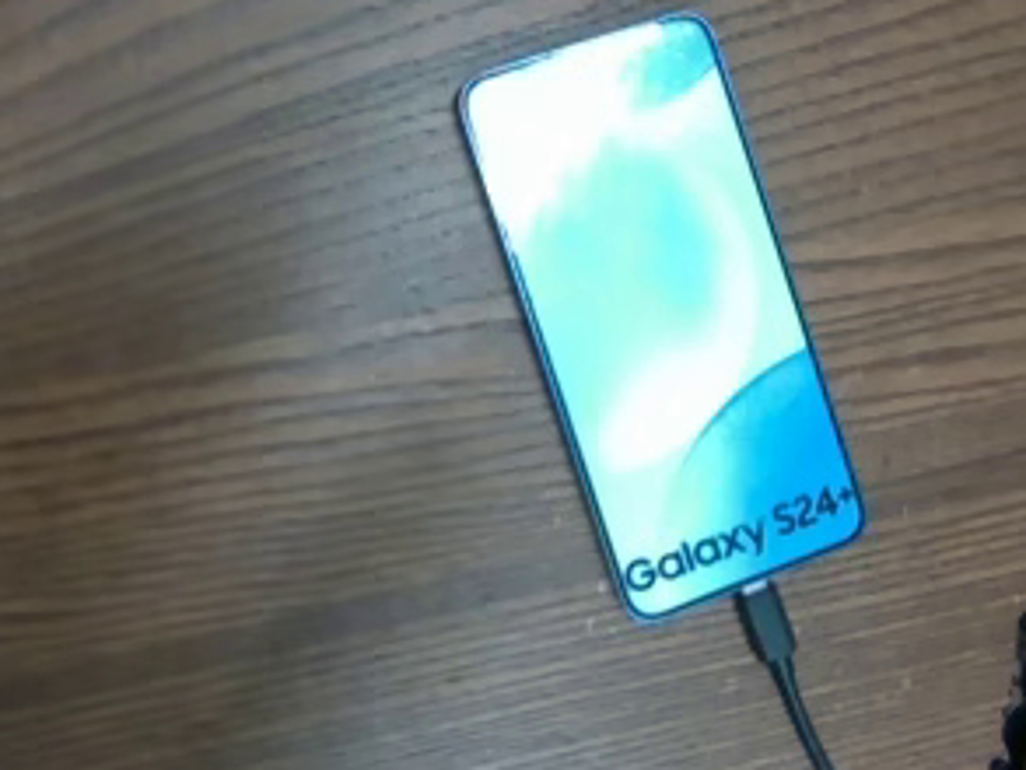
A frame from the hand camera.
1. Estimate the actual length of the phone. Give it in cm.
At its longest, the phone measures roughly 15.8 centimeters.
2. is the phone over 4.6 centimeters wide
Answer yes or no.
yes
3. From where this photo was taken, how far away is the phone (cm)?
The phone has a depth from the camera of 31.5 centimeters.
